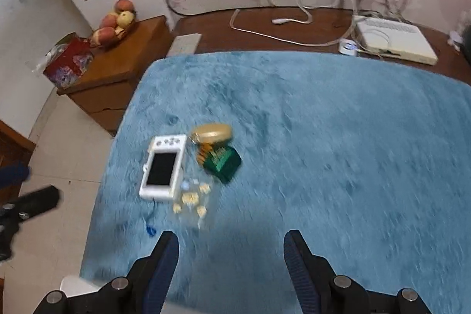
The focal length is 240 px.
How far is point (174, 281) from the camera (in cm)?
25.7
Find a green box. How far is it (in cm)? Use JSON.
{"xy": [222, 162], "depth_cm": 26.1}
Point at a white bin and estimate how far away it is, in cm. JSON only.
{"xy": [72, 286], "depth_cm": 20.1}
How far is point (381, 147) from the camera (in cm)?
26.0
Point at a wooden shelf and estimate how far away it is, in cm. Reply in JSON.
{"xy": [305, 31], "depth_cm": 78.0}
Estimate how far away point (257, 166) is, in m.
0.288
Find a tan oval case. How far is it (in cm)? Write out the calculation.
Pixel: (211, 131)
Opposite edges: (190, 134), (232, 133)
Apparent size = sqrt((232 - 190)^2 + (134 - 133)^2) = 42 px
Physical size: about 5.0 cm
Distance = focal length * physical size / apparent size = 240 * 5.0 / 42 = 28.6 cm
